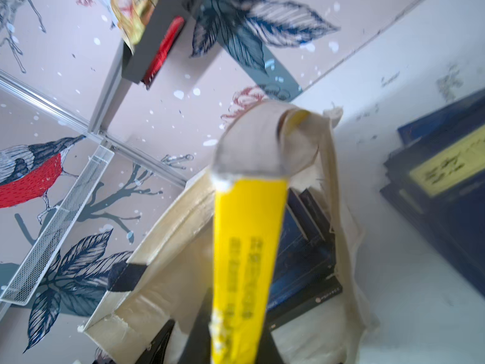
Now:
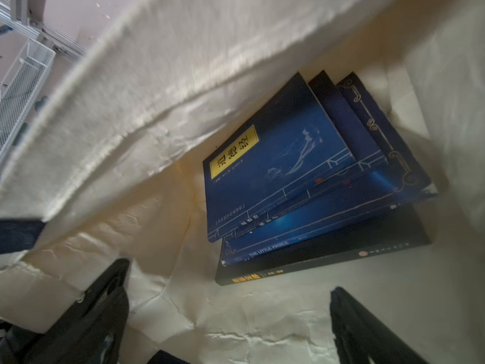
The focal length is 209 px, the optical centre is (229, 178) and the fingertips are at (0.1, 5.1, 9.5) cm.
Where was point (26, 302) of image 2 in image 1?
[121, 346]
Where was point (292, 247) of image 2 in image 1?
[280, 305]
